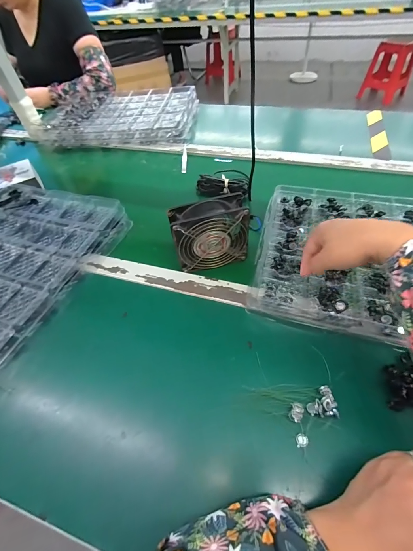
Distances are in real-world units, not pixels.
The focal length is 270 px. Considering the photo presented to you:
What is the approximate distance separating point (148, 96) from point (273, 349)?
36.96 inches

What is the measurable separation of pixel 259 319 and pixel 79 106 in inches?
38.06

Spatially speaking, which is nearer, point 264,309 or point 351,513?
point 351,513

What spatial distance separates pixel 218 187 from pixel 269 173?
15.6 centimetres

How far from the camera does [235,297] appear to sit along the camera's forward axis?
42.1cm

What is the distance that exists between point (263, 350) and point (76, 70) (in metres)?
1.36

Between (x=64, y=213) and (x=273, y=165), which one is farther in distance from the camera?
(x=273, y=165)

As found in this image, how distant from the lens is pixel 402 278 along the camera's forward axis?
0.761ft

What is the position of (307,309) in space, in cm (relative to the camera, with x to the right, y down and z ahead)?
(14.3, 4.9, 37.9)

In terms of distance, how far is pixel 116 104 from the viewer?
0.91m

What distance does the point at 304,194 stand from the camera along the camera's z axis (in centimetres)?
53.6

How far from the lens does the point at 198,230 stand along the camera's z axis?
40.2cm

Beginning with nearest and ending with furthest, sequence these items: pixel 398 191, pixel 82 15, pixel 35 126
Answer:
pixel 398 191 → pixel 35 126 → pixel 82 15

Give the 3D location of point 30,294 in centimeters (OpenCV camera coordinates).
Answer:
(-28.1, 3.1, 42.5)

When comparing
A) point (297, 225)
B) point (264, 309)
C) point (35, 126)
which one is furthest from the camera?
point (35, 126)

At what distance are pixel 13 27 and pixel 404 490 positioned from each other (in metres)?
1.73

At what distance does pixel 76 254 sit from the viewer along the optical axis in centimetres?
45.5

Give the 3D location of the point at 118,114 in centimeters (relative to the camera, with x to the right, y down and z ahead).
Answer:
(-28.1, -51.5, 85.2)

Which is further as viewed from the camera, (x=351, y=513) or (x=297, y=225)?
(x=297, y=225)

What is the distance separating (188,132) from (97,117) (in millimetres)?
314

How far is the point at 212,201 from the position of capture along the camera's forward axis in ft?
1.36

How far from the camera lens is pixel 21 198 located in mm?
592

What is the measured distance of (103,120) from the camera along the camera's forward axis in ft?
2.71
